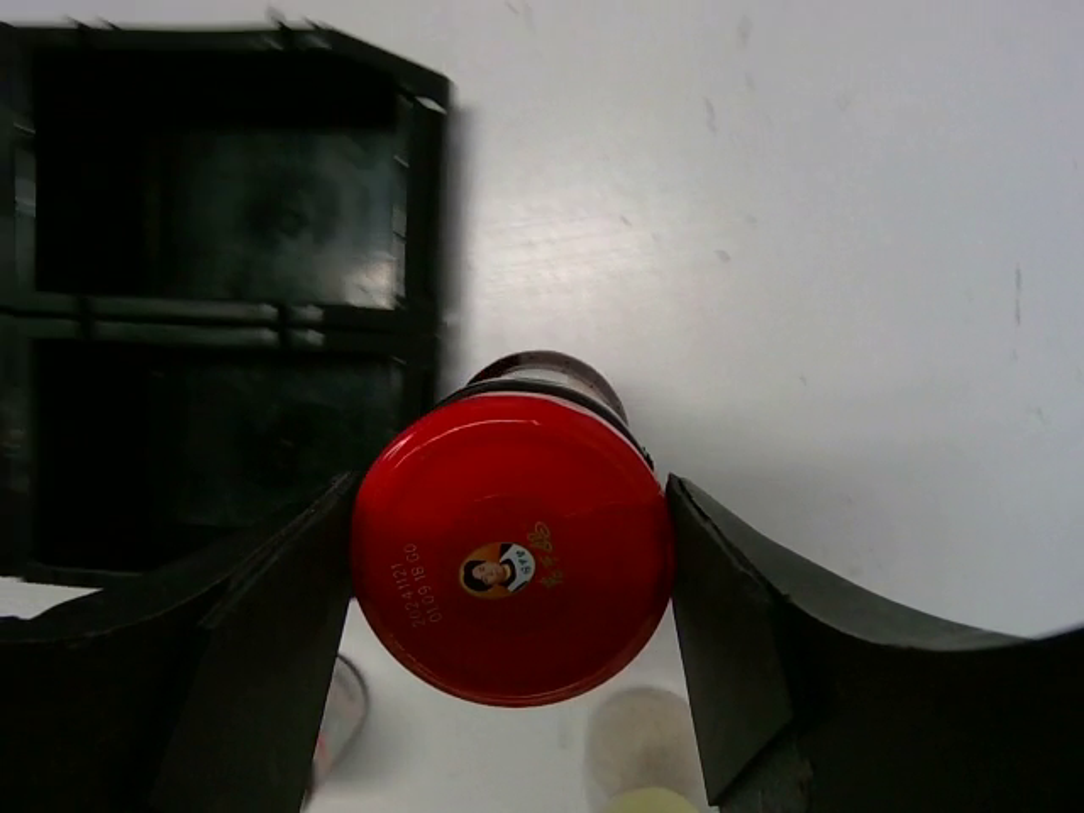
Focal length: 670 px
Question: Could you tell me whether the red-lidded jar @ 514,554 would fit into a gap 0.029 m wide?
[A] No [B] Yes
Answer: [A] No

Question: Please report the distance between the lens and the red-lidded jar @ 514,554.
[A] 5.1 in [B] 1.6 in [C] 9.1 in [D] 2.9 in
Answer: [A] 5.1 in

